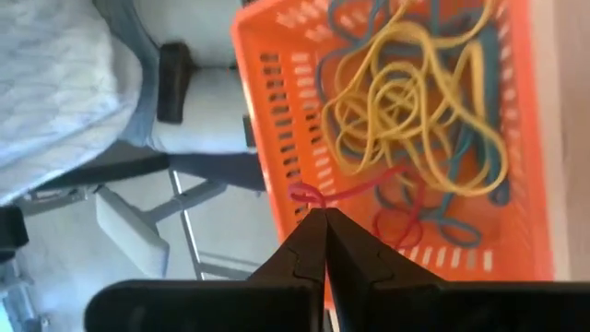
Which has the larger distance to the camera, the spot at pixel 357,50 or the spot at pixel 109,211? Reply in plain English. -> The spot at pixel 109,211 lies farther out.
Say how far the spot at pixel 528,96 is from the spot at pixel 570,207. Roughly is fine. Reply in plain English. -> Around 78 millimeters.
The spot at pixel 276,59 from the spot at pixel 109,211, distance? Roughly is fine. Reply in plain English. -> approx 596 millimeters
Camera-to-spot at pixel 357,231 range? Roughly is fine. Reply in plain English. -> The camera is 84 millimeters from the spot at pixel 357,231.
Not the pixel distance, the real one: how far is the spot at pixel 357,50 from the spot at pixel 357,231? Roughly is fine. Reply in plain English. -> About 109 millimeters apart.
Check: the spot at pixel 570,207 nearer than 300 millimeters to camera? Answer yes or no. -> yes
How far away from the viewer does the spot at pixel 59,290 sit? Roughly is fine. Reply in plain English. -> 2235 millimeters, roughly.
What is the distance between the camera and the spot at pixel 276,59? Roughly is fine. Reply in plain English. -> The depth is 161 millimeters.
